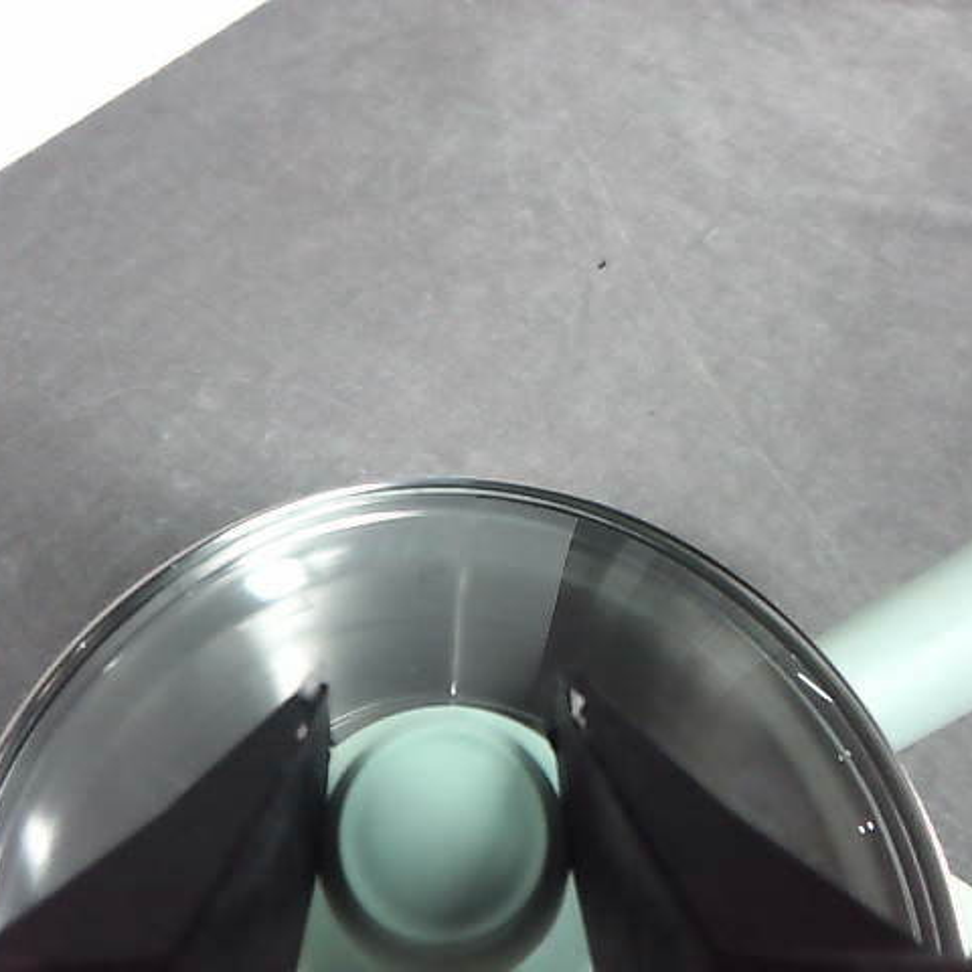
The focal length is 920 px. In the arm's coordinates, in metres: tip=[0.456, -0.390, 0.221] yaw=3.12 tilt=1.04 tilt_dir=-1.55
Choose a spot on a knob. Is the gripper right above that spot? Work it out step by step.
Knob: at (444, 843)
Spot straight below the gripper: (449, 707)
Error right in the picture ~ -0.001 m
Error up in the picture ~ -0.019 m
Picture right, in the arm's axes = (cos(yaw), sin(yaw)) = (cos(3.12), sin(3.12)) = (-1.000, 0.022)
Picture up, in the arm's axes = (-sin(yaw), cos(yaw)) = (-0.022, -1.000)
Move = error right * picture right + error up * picture up = -0.001 * (-1.000, 0.022) + (-0.019) * (-0.022, -1.000) = (0.001, 0.019) m
Goal = tip + move = (0.456, -0.390) + (0.001, 0.019) = (0.457, -0.371) m
Length of the move = sqrt(0.001**2 + 0.019**2) = 0.019 m
Lined up (within 0.02 m)? 0.019 < 0.02, so yes
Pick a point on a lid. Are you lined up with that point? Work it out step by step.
Lid: at (389, 606)
Spot straight below the gripper: (449, 707)
Error right in the picture ~ -0.016 m
Error up in the picture ~ 0.048 m
Picture right, in the arm's axes = (cos(yaw), sin(yaw)) = (cos(3.12), sin(3.12)) = (-1.000, 0.022)
Picture up, in the arm's axes = (-sin(yaw), cos(yaw)) = (-0.022, -1.000)
Move = error right * picture right + error up * picture up = -0.016 * (-1.000, 0.022) + 0.048 * (-0.022, -1.000) = (0.015, -0.048) m
Goal = tip + move = (0.456, -0.390) + (0.015, -0.048) = (0.471, -0.438) m
Length of the move = sqrt(0.015**2 + (-0.048)**2) = 0.050 m
Lined up (within 0.02 m)? 0.050 >= 0.02, so no
